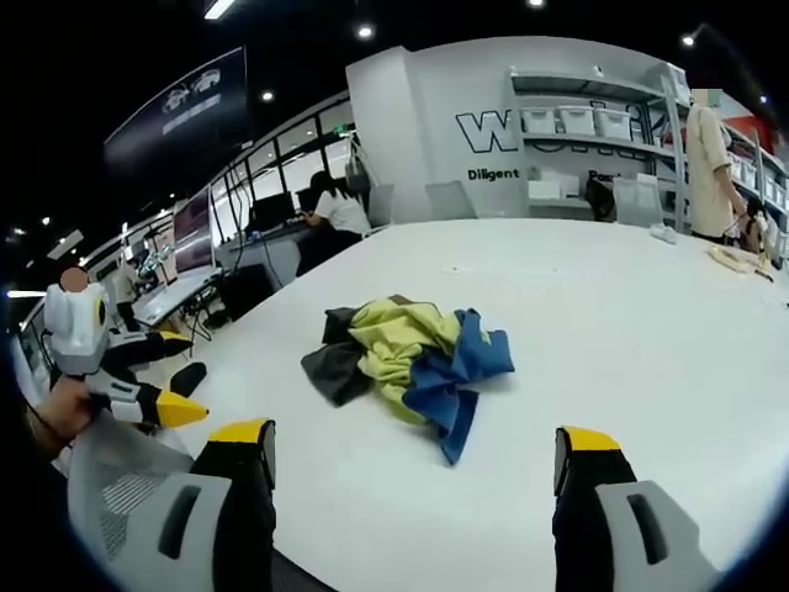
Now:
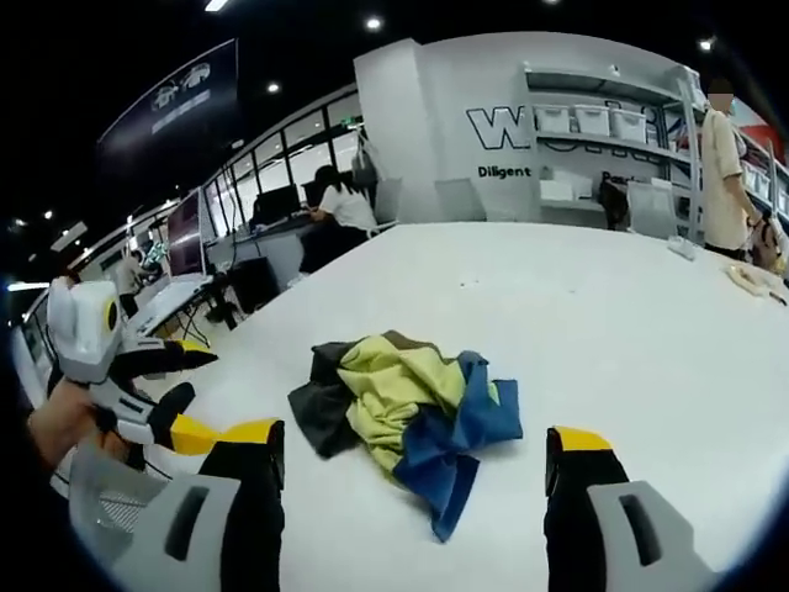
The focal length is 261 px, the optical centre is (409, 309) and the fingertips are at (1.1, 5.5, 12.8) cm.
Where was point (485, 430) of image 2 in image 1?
[481, 364]
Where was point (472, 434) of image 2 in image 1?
[470, 366]
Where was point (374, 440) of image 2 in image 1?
[384, 377]
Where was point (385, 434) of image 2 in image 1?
[394, 371]
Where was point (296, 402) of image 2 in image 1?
[309, 363]
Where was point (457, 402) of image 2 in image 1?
[455, 340]
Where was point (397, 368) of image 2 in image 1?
[402, 319]
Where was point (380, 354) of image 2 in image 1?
[386, 311]
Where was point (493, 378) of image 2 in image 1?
[486, 330]
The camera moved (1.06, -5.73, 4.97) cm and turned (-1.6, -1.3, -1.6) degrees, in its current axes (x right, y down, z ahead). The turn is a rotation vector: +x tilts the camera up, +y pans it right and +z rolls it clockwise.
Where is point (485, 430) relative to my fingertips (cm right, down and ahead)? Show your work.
Match in image 1: (481, 364)
Lens distortion: too large to triangulate
Depth ~ 20.7 cm
Right of the camera ~ 6.8 cm
Down from the camera ~ 10.8 cm
Offset = (right, down, depth) - fingertips = (6.8, 10.8, 20.7) - (1.1, 5.5, 12.8) = (5.7, 5.3, 7.9) cm
If I closed now, would that point be between the fingertips? no
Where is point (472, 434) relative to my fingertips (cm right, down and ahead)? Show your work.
Match in image 1: (470, 366)
Lens distortion: too large to triangulate
Depth ~ 20.7 cm
Right of the camera ~ 5.6 cm
Down from the camera ~ 11.1 cm
Offset = (right, down, depth) - fingertips = (5.6, 11.1, 20.7) - (1.1, 5.5, 12.8) = (4.5, 5.6, 7.9) cm
If I closed now, would that point be between the fingertips? no
